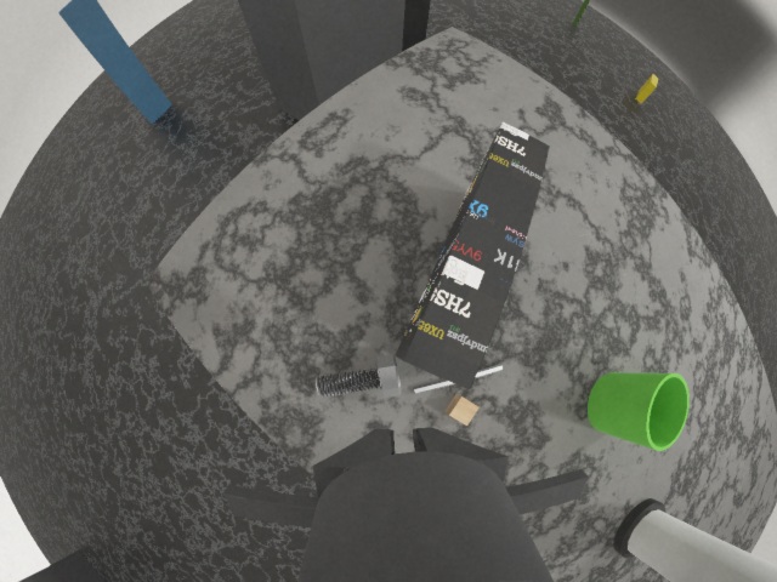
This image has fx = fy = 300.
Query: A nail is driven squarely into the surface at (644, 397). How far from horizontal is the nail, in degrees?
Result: 0
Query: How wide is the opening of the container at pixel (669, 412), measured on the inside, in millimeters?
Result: 64
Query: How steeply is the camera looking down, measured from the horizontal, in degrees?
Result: 79
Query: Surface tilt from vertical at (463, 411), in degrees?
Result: 90
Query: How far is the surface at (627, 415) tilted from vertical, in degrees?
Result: 1
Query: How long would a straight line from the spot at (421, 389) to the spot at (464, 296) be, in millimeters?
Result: 127
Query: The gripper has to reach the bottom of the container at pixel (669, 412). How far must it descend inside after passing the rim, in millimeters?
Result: 89
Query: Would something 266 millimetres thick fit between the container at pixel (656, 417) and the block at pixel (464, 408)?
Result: No.
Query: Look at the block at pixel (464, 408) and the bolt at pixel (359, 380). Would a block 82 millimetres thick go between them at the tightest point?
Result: No.
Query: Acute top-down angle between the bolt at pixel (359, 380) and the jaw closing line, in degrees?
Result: 9
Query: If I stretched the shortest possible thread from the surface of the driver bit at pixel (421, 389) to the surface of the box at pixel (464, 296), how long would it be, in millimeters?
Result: 8
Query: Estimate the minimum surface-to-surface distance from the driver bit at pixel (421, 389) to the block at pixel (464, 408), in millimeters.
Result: 9
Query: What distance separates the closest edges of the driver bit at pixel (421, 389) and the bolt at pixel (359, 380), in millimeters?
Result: 13
